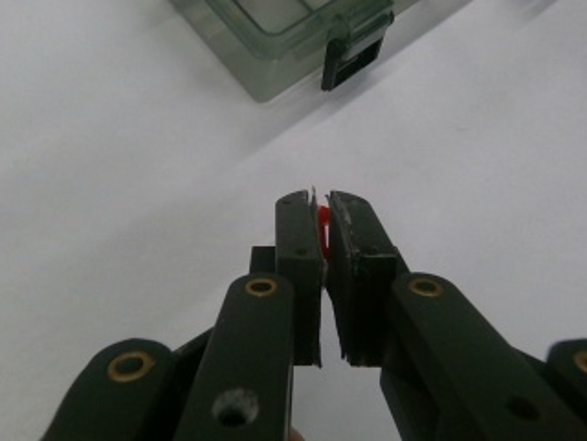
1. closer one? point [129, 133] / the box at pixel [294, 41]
The box at pixel [294, 41]
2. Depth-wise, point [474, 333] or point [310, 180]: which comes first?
Point [474, 333]
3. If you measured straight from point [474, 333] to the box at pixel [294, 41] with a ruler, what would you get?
Around 0.097 m
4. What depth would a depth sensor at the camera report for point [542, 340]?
Around 0.152 m
